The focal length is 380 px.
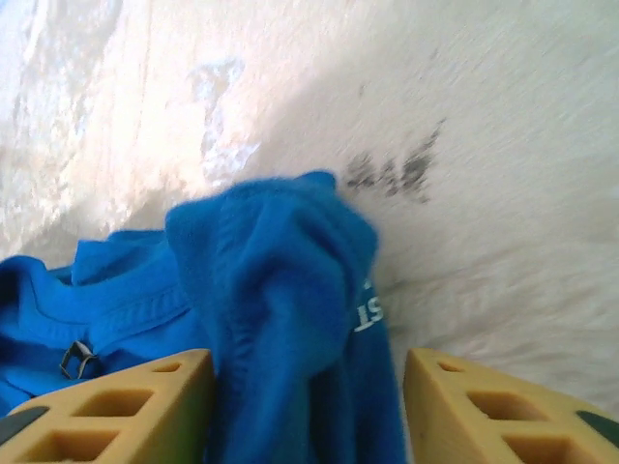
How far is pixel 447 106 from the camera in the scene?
11.2 centimetres

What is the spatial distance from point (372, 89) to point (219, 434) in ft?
0.357

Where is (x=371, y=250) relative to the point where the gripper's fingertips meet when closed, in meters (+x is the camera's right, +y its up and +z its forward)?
(0.017, 0.028, 0.013)

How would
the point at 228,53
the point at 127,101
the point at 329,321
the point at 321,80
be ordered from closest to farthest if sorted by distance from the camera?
1. the point at 329,321
2. the point at 321,80
3. the point at 228,53
4. the point at 127,101

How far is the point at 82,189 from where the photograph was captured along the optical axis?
8.75 inches

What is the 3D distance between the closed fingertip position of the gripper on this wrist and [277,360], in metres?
0.013

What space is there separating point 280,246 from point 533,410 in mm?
59

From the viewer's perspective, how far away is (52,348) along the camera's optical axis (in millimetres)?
177

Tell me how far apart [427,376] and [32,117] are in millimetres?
307

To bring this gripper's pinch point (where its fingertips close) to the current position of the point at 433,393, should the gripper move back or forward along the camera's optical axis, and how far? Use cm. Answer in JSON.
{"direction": "back", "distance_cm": 1.9}

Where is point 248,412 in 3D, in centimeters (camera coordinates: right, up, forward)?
(-1.3, -4.0, 8.2)

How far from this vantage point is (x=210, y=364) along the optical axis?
0.091 metres

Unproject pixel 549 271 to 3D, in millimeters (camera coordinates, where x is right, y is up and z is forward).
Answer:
(62, -11, 96)

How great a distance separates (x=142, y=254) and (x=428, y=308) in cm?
12.0

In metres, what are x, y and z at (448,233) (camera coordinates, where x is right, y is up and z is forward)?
(0.041, -0.001, 0.110)

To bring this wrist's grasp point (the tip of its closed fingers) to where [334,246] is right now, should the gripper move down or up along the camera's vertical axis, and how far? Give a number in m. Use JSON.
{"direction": "up", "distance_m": 0.030}

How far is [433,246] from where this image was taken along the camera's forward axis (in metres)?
0.112

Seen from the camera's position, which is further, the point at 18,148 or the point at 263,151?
the point at 18,148

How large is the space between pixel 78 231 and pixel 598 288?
0.244 m

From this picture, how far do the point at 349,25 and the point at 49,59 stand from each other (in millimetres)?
229

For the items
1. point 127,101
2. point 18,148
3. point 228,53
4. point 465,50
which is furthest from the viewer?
point 18,148

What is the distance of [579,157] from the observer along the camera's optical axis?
0.094 meters

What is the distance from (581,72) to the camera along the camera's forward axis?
95 mm

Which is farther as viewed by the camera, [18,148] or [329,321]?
[18,148]

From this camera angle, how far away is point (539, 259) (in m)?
0.098

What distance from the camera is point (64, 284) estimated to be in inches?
7.06

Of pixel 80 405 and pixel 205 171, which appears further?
pixel 205 171
